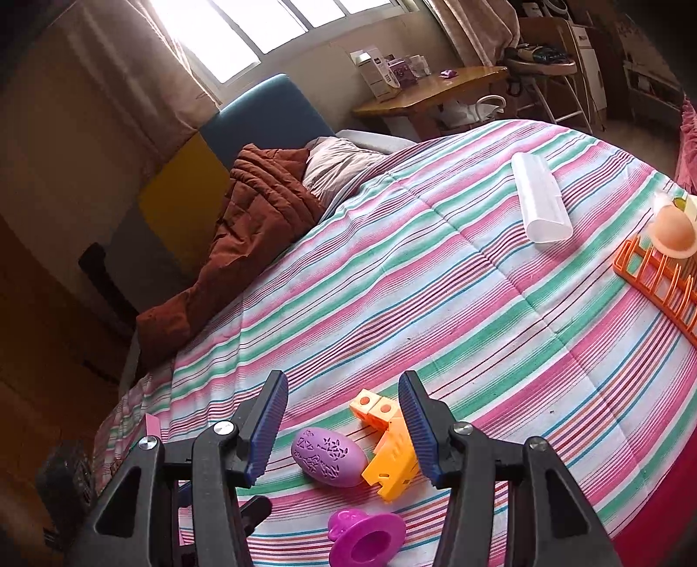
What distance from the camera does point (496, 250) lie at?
237mm

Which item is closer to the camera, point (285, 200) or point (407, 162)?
point (407, 162)

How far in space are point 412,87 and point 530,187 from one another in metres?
0.935

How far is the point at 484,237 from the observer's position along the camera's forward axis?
25.5 cm

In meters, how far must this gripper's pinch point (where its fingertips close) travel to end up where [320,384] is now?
0.140

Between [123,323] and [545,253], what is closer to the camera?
[545,253]

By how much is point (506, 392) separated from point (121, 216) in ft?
4.484

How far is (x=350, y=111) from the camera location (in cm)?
100.2

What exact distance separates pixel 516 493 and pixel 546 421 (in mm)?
118

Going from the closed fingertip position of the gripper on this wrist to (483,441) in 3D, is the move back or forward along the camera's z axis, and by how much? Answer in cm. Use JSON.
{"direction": "back", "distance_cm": 6.3}

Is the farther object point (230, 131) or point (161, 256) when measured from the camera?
point (161, 256)

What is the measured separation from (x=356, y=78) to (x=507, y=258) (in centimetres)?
122.8

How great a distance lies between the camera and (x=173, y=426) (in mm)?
343

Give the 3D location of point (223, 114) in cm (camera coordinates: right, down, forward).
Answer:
(-43.3, -69.0, 72.2)

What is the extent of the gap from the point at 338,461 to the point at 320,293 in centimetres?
22.0

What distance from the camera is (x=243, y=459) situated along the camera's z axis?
0.066m

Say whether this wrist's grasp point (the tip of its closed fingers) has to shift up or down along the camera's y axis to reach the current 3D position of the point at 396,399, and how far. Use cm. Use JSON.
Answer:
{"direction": "down", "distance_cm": 4.3}

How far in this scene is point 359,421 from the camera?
216 mm

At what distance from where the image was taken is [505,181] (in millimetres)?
281

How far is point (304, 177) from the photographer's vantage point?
0.590 metres

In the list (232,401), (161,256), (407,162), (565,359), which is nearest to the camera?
(565,359)

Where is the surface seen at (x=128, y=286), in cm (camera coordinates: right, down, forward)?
(-96.2, -8.2, 92.2)

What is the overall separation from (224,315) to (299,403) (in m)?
0.270

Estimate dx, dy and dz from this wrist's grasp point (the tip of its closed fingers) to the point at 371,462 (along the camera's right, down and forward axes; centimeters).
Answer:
(2.0, 7.5, 3.6)

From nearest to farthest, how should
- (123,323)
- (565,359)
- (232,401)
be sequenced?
1. (565,359)
2. (232,401)
3. (123,323)

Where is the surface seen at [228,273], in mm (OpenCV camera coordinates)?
(-202, -55, 443)

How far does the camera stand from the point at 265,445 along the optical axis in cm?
8.0
